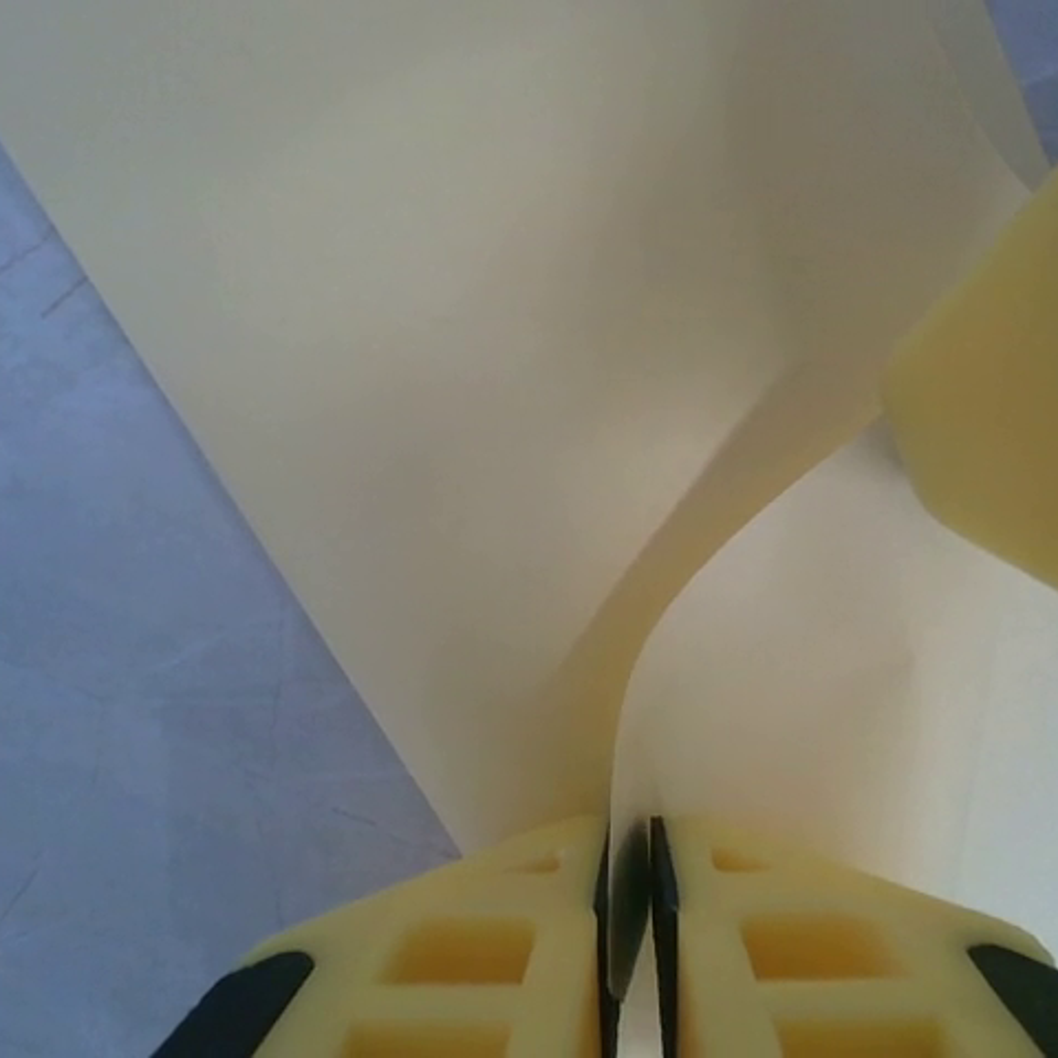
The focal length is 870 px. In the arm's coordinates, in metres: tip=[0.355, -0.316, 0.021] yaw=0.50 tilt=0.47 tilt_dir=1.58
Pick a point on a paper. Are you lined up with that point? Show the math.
Paper: pixel (457, 270)
Where the gripper would land: (631, 852)
Offset right in the image ≈ -0.018 m
Offset up in the image ≈ 0.061 m
Image right, in the arm's axes = (cos(yaw), sin(yaw)) = (cos(0.50), sin(0.50)) = (0.878, 0.479)
Image up, in the arm's axes = (-sin(yaw), cos(yaw)) = (-0.479, 0.878)
Move = offset right × image right + offset up × image up = -0.018 × (0.878, 0.479) + 0.061 × (-0.479, 0.878) = (-0.045, 0.045) m
Target = tip + move = (0.355, -0.316) + (-0.045, 0.045) = (0.310, -0.271) m
Length of the move = √((-0.045)² + 0.045²) = 0.064 m
Lined up (within 0.02 m)? 0.064 ≥ 0.02, so no
